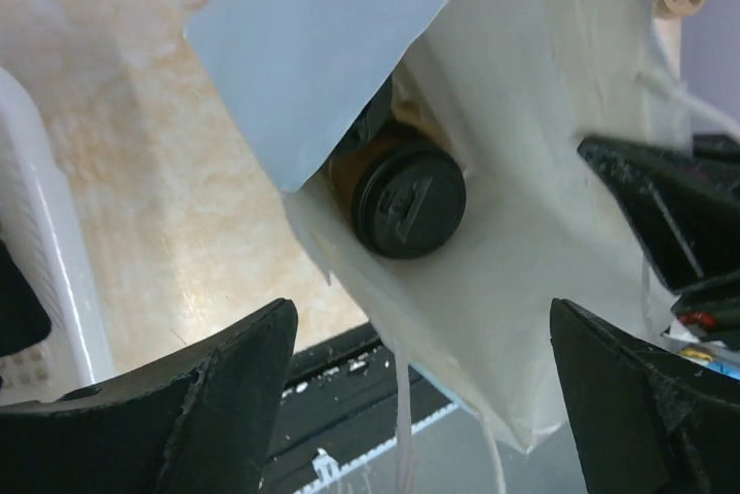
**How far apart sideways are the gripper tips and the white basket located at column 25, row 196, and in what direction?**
left: 210 mm

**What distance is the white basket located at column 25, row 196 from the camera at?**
232 mm

